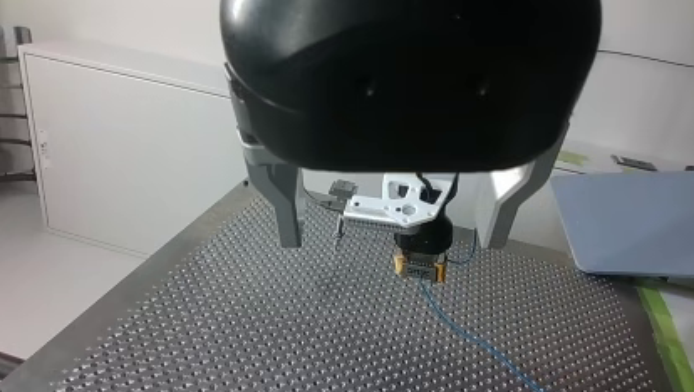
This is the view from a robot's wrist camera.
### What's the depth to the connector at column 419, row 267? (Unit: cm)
64.9 centimeters or so.

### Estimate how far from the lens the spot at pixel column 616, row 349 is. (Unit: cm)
76.6 centimeters.

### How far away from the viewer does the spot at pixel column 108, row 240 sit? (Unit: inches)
About 76.9 inches from the camera.

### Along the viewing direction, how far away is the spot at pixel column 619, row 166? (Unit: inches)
58.1 inches, roughly.

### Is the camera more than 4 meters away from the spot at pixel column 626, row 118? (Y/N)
N

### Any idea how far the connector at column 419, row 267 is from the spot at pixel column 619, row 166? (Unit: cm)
About 109.4 centimeters, straight-line.

